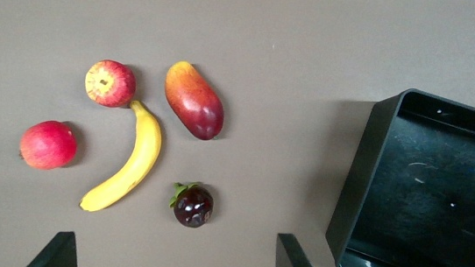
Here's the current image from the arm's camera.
### Edge to edge, how wide is the apple at (109, 80)?
7.1 centimeters.

### Does the width of the dark round fruit exceed 10 centimeters?
No.

### camera to the box distance pls
49.5 centimeters.

